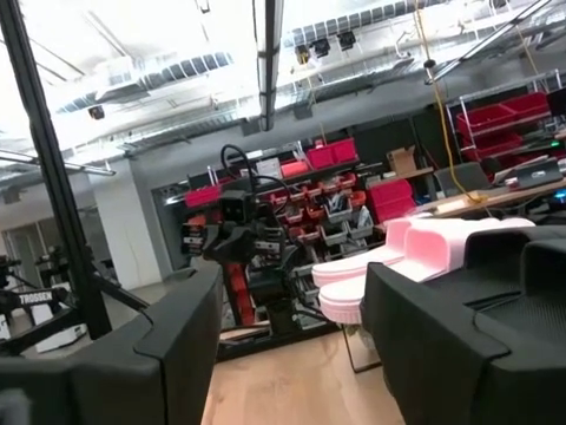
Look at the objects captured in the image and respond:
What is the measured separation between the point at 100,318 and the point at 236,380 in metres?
0.305

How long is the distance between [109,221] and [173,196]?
106.3cm

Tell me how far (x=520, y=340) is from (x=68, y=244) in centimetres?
80.0

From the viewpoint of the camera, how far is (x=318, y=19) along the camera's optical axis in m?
4.021

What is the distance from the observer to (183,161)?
565.6 centimetres

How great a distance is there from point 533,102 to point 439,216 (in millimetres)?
3784

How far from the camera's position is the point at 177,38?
3982mm

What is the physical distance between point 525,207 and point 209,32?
132.20 inches

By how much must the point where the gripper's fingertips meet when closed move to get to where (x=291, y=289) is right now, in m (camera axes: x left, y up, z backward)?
(-0.014, -0.136, -0.659)

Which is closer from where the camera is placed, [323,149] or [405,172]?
[323,149]

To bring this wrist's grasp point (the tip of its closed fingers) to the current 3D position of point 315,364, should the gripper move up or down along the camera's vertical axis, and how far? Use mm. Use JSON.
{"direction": "down", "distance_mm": 236}

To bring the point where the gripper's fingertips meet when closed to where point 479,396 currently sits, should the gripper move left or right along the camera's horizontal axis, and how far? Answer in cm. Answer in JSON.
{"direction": "right", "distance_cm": 2.8}

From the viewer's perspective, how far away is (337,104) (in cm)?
546.9

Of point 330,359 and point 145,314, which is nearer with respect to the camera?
point 145,314

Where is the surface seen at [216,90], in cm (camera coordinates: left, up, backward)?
(89.2, 161.9, -499.9)

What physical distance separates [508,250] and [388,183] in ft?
7.736

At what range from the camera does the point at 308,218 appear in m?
2.413

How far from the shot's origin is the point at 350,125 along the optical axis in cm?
541.9

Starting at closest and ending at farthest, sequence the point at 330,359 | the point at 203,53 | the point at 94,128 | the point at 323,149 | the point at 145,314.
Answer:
the point at 145,314 < the point at 330,359 < the point at 323,149 < the point at 203,53 < the point at 94,128

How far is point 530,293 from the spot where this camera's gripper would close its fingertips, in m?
0.236

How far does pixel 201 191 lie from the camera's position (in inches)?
110.64

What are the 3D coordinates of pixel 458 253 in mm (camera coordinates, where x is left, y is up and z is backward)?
(-167, -39, -375)

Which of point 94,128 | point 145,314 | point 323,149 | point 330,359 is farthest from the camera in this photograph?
point 94,128

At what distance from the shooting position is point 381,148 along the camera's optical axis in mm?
5397

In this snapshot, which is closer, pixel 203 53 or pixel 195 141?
pixel 203 53

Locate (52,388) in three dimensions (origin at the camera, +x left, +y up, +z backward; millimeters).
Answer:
(21, -16, -33)

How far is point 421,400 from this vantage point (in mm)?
78
